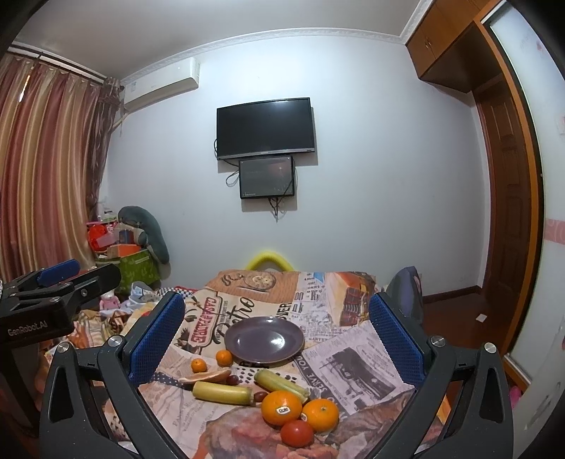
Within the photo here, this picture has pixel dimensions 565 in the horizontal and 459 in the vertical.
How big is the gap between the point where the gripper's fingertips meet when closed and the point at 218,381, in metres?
0.343

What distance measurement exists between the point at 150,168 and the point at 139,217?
46.0 cm

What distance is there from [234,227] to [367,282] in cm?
111.6

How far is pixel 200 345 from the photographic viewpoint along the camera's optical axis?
1.542 ft

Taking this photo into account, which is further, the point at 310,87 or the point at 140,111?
the point at 140,111

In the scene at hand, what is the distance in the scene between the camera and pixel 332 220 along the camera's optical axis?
155.6cm

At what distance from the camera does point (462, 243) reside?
1436 mm

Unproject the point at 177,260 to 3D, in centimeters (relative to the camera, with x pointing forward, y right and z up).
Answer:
(174.6, -84.9, -23.1)

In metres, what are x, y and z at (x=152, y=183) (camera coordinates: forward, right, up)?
(1.677, -1.090, 0.443)

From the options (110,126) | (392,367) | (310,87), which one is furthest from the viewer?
(110,126)

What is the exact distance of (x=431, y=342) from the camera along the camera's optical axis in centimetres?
6.3

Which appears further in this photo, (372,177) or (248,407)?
(372,177)

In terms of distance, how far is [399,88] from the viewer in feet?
4.319

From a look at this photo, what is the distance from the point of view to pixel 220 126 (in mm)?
1479

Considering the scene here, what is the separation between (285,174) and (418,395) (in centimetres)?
150.2

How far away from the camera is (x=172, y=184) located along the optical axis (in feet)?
5.440

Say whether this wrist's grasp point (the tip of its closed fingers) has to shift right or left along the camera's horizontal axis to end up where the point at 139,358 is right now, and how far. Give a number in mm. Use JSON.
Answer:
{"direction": "left", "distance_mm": 54}

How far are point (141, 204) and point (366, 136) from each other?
1.986 meters

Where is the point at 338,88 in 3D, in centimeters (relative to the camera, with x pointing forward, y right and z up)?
(139.4, 48.9, 114.5)

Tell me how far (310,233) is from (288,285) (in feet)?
2.628

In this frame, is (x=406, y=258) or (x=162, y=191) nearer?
(x=406, y=258)

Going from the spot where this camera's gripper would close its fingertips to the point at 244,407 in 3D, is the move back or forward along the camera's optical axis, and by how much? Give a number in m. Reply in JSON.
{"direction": "forward", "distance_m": 0.160}

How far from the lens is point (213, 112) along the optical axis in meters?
1.536

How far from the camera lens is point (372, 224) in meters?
1.523

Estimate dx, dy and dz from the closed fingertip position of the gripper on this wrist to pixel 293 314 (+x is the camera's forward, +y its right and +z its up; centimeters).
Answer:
(51.6, 5.2, -21.2)

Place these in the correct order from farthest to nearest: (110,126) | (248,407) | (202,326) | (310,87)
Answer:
(110,126) → (310,87) → (202,326) → (248,407)

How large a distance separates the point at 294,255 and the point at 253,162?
744mm
